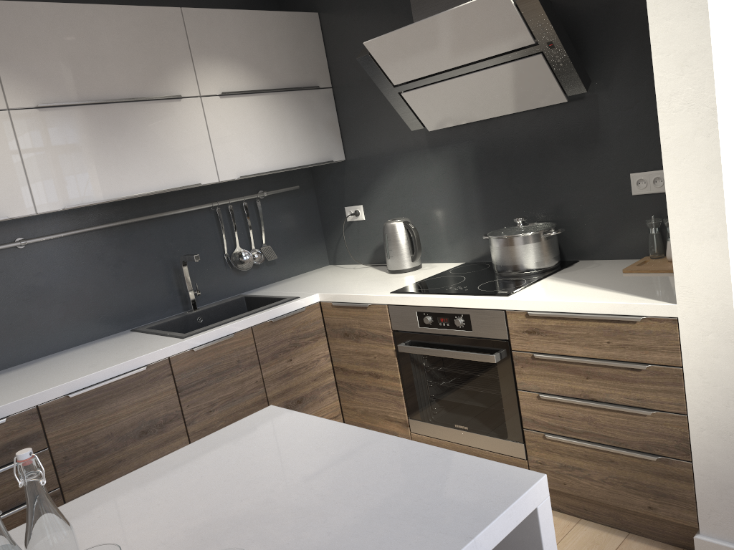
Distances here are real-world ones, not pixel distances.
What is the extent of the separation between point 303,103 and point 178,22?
0.75 metres

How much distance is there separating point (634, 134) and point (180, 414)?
2.08 metres

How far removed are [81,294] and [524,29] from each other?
2178 mm

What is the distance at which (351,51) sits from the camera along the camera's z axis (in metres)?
3.32

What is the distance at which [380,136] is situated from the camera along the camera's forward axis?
3325 millimetres

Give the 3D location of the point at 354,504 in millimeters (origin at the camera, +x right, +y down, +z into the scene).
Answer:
(-22, 395, 1092)

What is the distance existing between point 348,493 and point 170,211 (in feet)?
7.55

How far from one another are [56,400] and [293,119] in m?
1.79

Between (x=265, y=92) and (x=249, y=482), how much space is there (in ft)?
7.76

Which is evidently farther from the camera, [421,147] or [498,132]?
[421,147]

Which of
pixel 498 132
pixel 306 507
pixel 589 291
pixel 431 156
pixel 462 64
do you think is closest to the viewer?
pixel 306 507

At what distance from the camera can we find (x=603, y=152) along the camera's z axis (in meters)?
2.51

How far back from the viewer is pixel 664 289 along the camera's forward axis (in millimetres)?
2038

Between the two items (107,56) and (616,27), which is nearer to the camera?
(616,27)

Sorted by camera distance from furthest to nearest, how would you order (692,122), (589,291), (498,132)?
(498,132), (589,291), (692,122)

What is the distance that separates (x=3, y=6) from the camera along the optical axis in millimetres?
2371

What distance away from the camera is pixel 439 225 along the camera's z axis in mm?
3199

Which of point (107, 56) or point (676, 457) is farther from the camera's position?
point (107, 56)

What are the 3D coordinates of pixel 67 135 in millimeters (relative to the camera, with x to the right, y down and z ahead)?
(-1190, -554, 2527)

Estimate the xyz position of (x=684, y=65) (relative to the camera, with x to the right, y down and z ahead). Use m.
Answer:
(0.84, -0.56, 1.69)

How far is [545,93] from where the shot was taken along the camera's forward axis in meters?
2.51

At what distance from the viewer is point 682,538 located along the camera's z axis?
2.08 m

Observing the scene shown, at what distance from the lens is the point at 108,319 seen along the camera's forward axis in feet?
9.70
